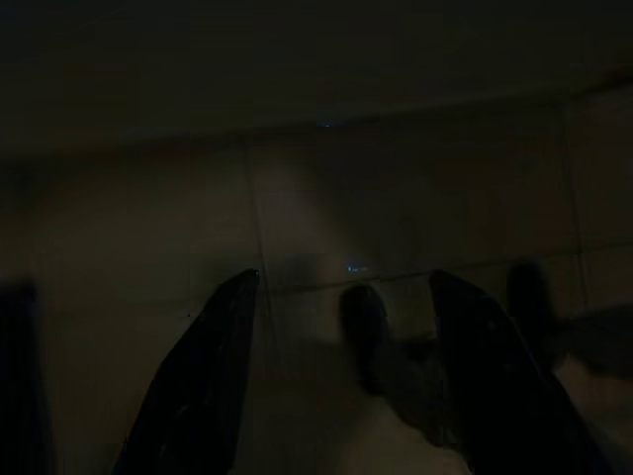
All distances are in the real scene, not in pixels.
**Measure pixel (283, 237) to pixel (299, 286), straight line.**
86 mm

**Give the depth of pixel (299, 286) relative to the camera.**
656 mm

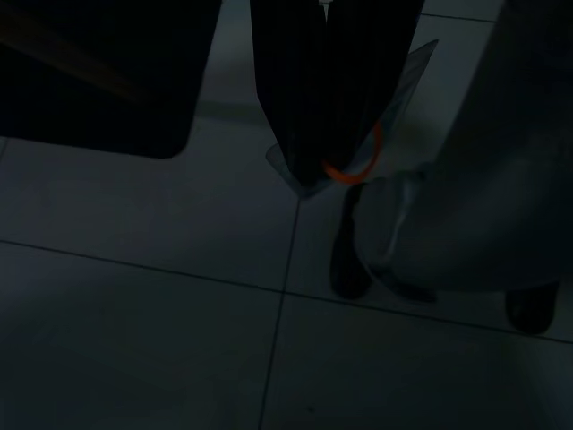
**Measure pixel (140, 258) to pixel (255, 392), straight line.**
285 mm

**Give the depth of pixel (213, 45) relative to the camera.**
631 mm

